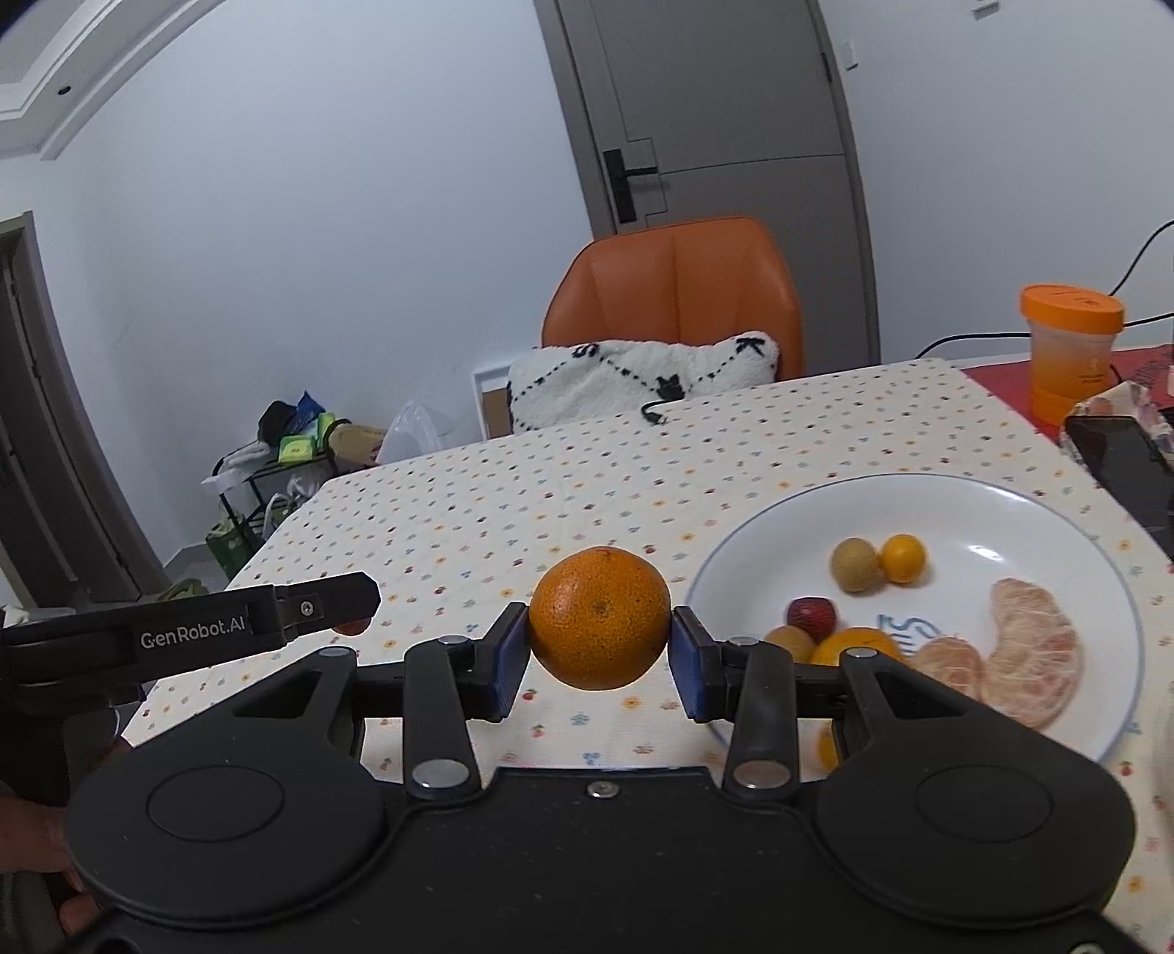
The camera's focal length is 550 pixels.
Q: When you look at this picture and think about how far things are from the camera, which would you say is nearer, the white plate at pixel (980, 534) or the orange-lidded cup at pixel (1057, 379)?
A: the white plate
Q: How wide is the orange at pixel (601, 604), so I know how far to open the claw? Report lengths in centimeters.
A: ~3.5 centimeters
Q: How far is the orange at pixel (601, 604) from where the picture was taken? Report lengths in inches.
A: ~5.1 inches
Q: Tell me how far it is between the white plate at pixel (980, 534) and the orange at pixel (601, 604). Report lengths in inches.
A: ~9.0 inches
